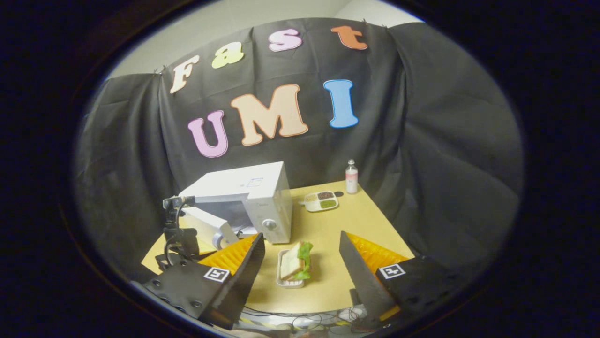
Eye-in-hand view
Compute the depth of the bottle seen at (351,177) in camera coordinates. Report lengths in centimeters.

66.9 cm

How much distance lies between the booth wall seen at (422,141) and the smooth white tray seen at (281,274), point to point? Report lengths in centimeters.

89.0 cm

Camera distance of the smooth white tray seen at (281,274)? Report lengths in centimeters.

32.4 cm

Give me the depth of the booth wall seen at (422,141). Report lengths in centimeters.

56.8 cm

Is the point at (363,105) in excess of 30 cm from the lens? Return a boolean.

true

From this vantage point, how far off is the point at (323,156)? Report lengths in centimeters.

76.2 cm

